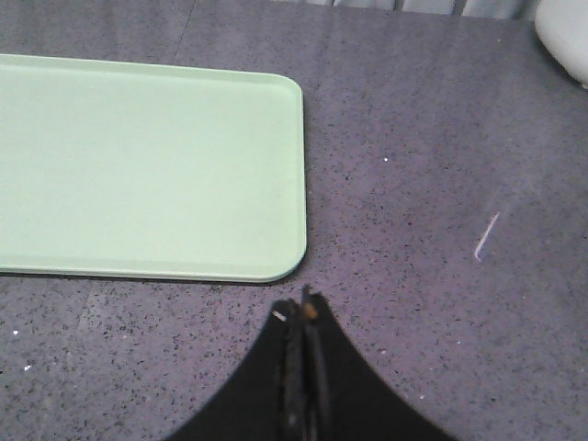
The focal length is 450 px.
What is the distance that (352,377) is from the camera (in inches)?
3.04

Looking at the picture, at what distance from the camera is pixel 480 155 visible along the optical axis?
1.442 feet

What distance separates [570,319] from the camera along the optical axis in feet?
1.058

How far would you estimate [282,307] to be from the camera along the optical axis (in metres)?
0.106

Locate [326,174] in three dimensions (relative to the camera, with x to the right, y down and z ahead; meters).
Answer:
(0.032, -0.032, 0.405)

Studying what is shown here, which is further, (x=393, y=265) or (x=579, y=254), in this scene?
(x=579, y=254)

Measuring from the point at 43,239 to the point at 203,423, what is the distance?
0.312m

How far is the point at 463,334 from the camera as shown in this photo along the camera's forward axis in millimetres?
307

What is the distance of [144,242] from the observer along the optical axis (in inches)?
13.20

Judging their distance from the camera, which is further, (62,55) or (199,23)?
(199,23)

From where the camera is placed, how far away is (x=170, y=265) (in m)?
0.322

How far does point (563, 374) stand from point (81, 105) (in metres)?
0.451

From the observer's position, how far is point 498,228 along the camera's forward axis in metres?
0.376

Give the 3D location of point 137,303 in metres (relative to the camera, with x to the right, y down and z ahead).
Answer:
(-0.103, 0.063, 0.304)

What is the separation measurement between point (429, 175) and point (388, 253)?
0.344 feet

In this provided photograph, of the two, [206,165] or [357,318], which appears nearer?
[357,318]

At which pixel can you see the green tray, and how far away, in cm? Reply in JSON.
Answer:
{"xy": [139, 164], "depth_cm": 38.8}

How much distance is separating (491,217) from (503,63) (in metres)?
0.277
